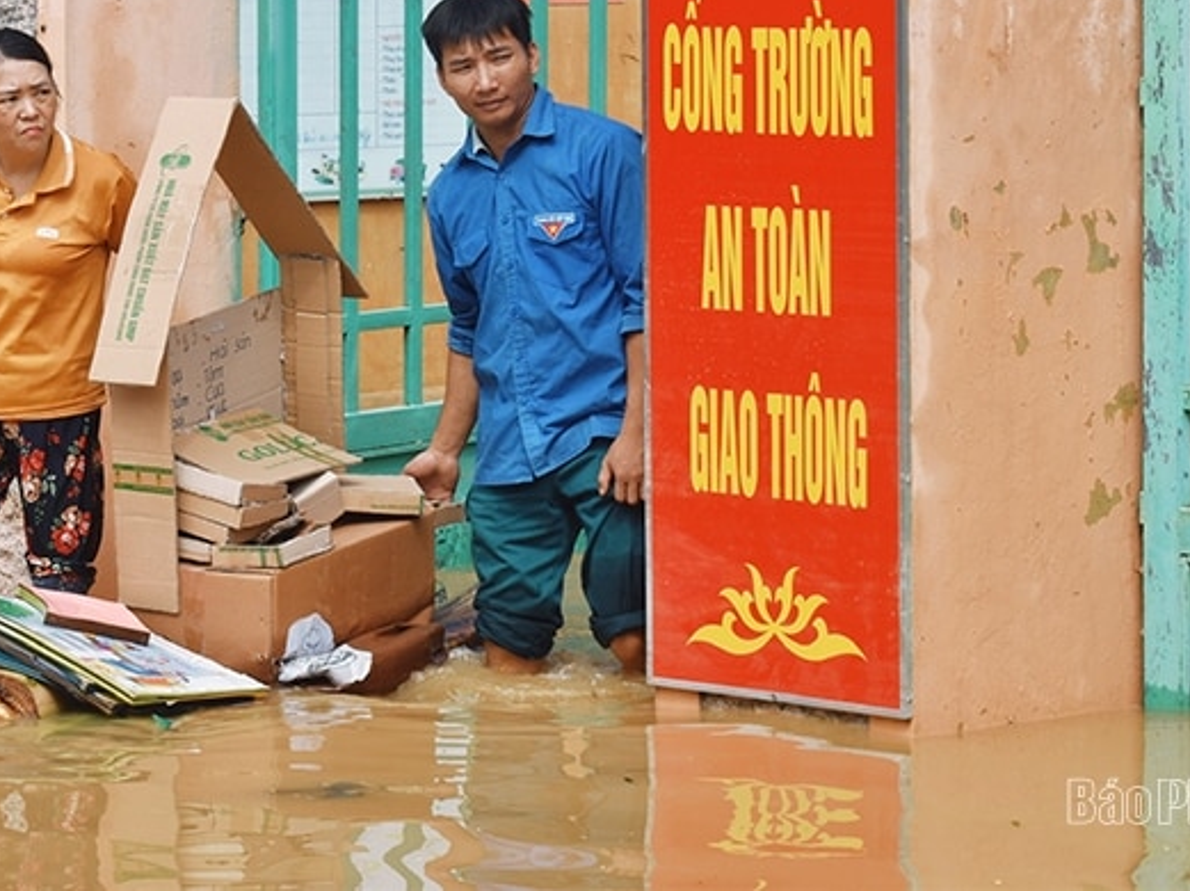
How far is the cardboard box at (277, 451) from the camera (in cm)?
681.2
